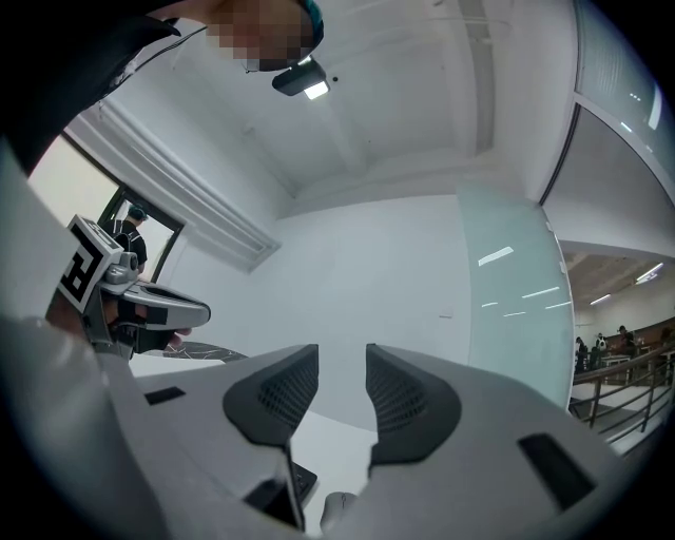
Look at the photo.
In the depth comparison of pixel (x=340, y=311) and pixel (x=398, y=323), the closer one is pixel (x=398, y=323).
From the lens, pixel (x=348, y=354) is about 1.1 m away.
The straight-line distance between pixel (x=348, y=354) and pixel (x=340, y=311) is 0.3 m.
The additional distance from the camera to pixel (x=315, y=335), beyond pixel (x=484, y=235), is 0.6 m.
